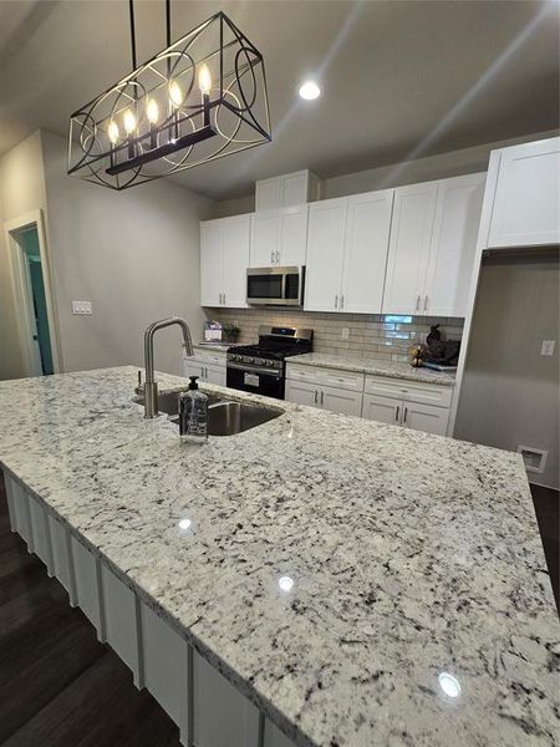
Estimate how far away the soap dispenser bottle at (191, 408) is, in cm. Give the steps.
Opposite edges: (193, 375), (193, 440)
True size ≈ 21.9 cm
Size in the image = 440 - 375 = 65 px
Focal length ≈ 330 px
Depth = focal length × true size / size in the image = 330 × 21.9 / 65 = 111.2 cm
